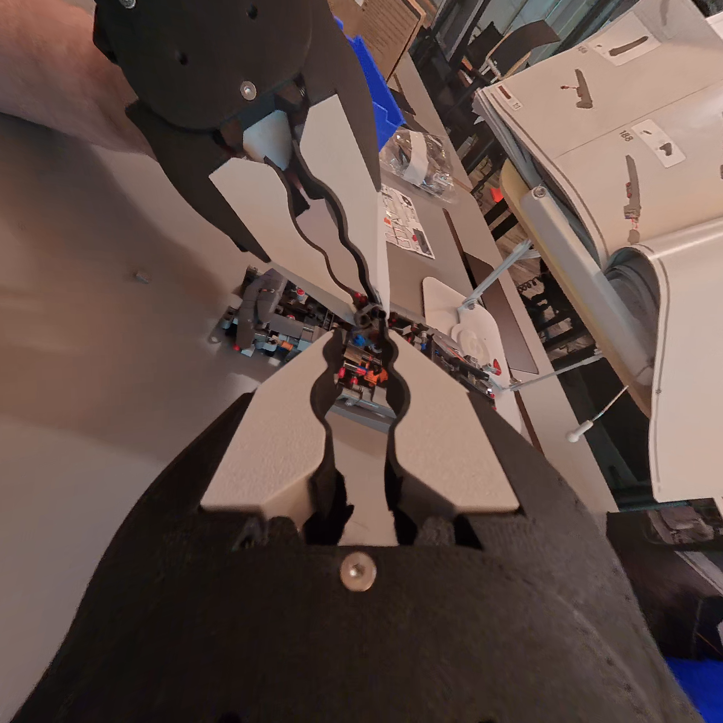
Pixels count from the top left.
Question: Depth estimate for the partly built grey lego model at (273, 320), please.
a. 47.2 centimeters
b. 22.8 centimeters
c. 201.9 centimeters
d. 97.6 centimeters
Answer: b

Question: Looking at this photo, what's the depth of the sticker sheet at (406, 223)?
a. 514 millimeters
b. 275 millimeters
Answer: a

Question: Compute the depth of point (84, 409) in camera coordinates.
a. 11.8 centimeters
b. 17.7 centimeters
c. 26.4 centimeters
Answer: b

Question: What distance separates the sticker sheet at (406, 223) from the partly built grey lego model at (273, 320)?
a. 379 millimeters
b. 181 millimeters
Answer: a

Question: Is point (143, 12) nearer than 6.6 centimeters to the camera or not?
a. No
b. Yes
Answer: a

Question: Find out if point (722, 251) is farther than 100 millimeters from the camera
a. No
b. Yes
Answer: b

